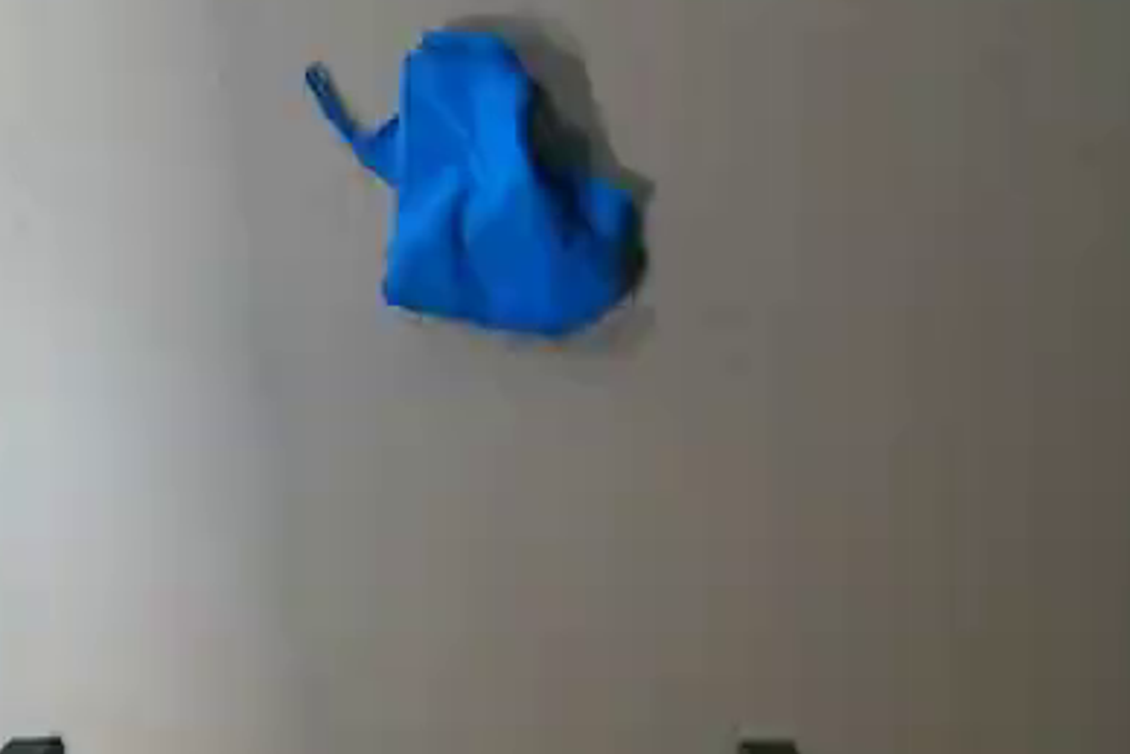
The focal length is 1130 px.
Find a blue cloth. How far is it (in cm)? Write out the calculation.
Position in the image: (511, 243)
Edges: (432, 34), (539, 333)
Size in the image = √((539 − 432)² + (333 − 34)²) = 318 px
Real size ≈ 15.5 cm
Depth = focal length × real size / size in the image = 1130 × 15.5 / 318 = 55.1 cm
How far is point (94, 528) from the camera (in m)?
0.616
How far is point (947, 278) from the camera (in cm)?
58.6
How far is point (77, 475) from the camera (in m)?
0.611
